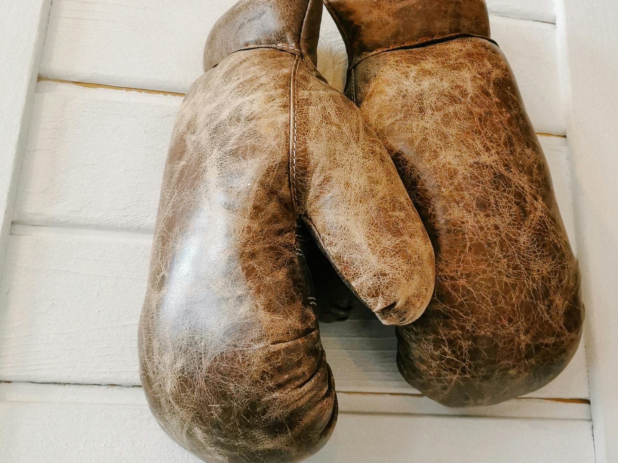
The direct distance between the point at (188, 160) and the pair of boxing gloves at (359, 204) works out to 10.6 centimeters.
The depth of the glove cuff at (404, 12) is 69.0 centimeters.
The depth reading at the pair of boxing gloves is 58.7 centimeters.
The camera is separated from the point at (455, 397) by 64.5 centimeters.
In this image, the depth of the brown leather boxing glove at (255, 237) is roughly 58.6 centimeters.
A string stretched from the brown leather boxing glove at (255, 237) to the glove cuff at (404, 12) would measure 18.6 centimeters.
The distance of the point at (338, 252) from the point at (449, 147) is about 10.3 centimeters.
